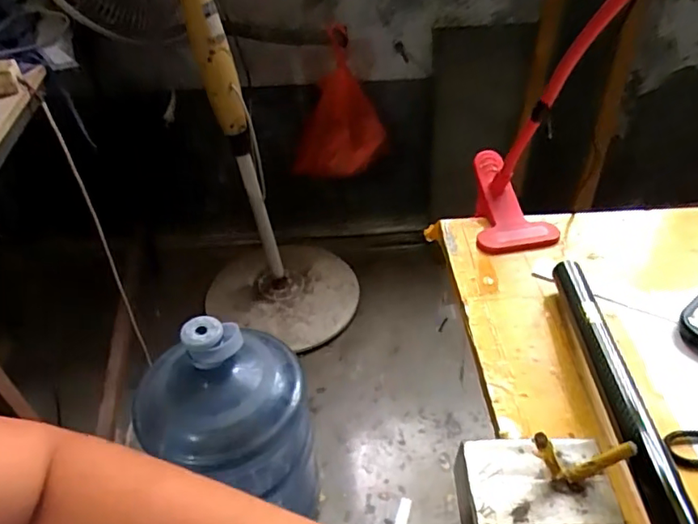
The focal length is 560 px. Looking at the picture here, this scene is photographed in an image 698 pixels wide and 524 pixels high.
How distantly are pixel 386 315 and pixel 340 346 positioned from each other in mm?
157

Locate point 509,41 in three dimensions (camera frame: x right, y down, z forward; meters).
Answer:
(0.376, -0.515, 1.306)

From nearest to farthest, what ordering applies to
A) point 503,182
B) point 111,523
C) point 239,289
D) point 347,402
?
point 111,523 → point 503,182 → point 347,402 → point 239,289

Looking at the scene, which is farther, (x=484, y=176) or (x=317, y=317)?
(x=317, y=317)

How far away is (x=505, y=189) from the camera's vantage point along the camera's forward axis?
50.5 centimetres

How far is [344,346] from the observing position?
132.3 centimetres

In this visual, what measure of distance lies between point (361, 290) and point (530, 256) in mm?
1001

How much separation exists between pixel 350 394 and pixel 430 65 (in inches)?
31.89

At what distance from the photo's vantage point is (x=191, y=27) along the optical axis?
1.12m

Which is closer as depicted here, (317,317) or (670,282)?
(670,282)

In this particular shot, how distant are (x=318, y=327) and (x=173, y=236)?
53.9 cm

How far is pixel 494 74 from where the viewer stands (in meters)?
1.39

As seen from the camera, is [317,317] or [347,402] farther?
[317,317]

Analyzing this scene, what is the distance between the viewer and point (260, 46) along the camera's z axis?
1.28 m

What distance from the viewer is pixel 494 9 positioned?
50.08 inches

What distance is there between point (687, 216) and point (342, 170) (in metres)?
0.99

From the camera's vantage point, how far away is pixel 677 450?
1.082 ft

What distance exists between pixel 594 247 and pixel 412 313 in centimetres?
95.0

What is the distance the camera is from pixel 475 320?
41.6 centimetres

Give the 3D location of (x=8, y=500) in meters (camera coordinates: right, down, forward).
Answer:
(-0.164, 0.115, 0.272)

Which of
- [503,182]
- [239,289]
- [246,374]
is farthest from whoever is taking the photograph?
[239,289]

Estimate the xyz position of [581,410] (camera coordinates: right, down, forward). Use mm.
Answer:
(150, 95, 355)

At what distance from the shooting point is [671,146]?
1348 mm
